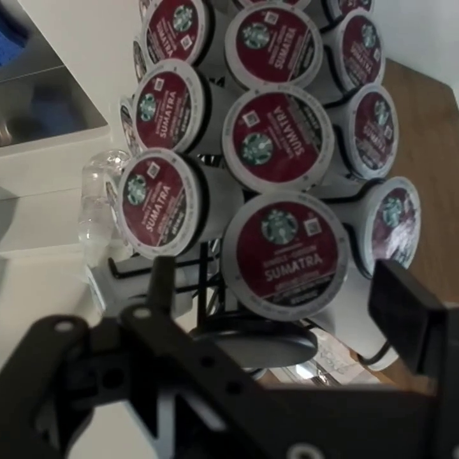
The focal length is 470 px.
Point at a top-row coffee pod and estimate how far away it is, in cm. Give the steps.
Pixel: (284, 255)
Edges: (258, 314), (312, 197)
Apparent size = sqrt((312 - 258)**2 + (314 - 197)**2) = 129 px
Physical size ~ 4.9 cm
Distance = focal length * physical size / apparent size = 470 * 4.9 / 129 = 17.9 cm
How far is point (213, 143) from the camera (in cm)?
24.5
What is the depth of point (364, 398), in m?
0.09
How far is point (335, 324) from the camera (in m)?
0.23
